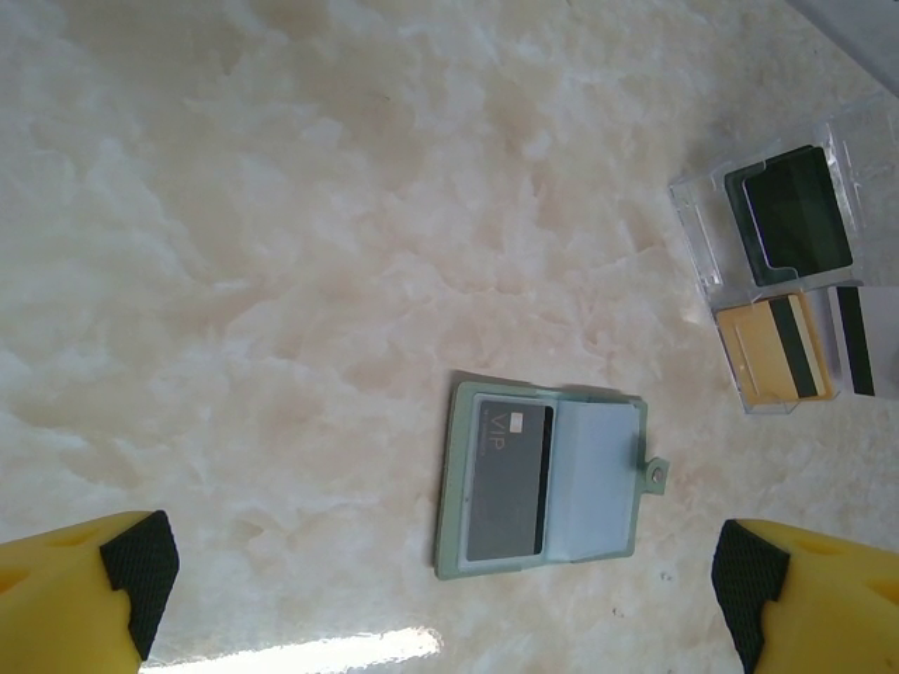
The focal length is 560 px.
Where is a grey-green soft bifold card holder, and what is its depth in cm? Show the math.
Position in the image: (548, 471)
Opposite edges: (546, 563), (563, 390)
Apparent size = sqrt((563 - 546)**2 + (563 - 390)**2) = 174 px
Physical size ~ 10.2 cm
Distance = focal length * physical size / apparent size = 560 * 10.2 / 174 = 32.8 cm
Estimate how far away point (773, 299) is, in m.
0.395
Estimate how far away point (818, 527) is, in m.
0.507
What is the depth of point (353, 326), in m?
0.269
